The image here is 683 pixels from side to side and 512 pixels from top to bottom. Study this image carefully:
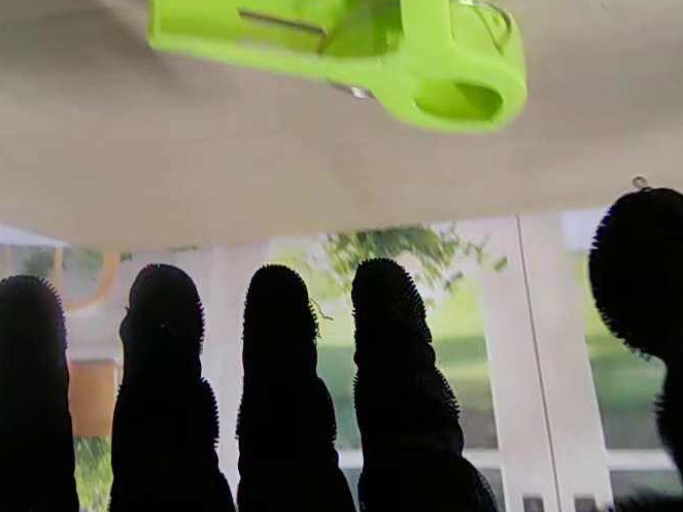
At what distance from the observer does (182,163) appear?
360mm

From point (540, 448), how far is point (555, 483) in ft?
0.097

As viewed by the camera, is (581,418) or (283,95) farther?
(581,418)

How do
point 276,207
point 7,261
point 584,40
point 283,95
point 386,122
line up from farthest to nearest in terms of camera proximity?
point 7,261 > point 276,207 > point 386,122 > point 283,95 > point 584,40

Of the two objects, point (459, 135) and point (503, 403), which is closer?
point (459, 135)

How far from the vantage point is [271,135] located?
0.319 m

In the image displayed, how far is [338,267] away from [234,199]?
0.167m

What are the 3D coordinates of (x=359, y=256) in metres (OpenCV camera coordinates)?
(0.017, -0.001, 0.583)

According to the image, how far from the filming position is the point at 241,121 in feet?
0.974

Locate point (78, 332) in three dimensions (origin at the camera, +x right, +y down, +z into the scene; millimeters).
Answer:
(-290, 83, 615)

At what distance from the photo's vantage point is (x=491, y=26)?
0.201 meters

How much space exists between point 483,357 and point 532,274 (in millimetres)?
93

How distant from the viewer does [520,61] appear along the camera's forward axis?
20.8cm

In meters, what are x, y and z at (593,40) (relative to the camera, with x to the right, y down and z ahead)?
(0.104, -0.089, 0.232)

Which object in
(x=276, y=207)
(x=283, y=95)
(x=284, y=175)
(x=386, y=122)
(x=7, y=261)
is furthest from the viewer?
(x=7, y=261)

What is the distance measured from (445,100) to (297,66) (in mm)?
72

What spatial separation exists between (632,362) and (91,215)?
0.495m

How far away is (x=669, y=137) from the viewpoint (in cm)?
35.1

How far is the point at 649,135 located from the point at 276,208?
0.283 m

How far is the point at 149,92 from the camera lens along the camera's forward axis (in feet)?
0.849

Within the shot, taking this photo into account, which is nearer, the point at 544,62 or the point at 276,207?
the point at 544,62

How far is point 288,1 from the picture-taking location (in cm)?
19.0

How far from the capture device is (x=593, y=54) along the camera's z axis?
24.4 centimetres
